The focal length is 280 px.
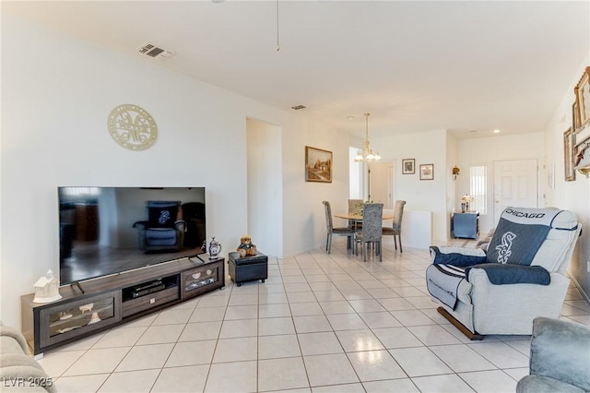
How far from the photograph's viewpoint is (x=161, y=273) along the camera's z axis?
2.81 meters

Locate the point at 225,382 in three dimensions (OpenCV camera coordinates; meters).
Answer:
(-0.44, 1.17, 1.75)

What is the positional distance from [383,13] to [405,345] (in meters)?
2.60

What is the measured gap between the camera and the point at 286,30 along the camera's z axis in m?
2.44

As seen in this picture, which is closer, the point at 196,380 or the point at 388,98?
the point at 196,380

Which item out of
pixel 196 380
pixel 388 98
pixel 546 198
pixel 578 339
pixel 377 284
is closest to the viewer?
pixel 578 339

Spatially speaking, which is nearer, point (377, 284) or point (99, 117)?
point (99, 117)

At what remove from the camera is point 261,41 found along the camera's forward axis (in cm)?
260

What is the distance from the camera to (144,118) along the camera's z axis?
3.00 metres

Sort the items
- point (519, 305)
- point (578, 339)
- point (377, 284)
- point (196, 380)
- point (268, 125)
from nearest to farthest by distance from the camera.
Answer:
point (578, 339)
point (196, 380)
point (519, 305)
point (377, 284)
point (268, 125)

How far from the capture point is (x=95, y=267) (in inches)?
95.6

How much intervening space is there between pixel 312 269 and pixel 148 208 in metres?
2.46

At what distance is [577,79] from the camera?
347cm

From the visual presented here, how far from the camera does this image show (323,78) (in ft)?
11.4

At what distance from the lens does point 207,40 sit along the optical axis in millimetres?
2592

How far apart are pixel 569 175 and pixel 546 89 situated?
4.13ft

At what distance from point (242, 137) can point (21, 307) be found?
116 inches

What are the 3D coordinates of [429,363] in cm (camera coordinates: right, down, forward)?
(93, 115, 193)

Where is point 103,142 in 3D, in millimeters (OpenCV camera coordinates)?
(-1846, -520, 2689)

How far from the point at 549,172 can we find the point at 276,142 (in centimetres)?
564

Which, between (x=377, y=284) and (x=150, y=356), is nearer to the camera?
(x=150, y=356)

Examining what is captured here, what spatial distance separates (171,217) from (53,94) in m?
1.46

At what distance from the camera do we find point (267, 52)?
2.83 metres
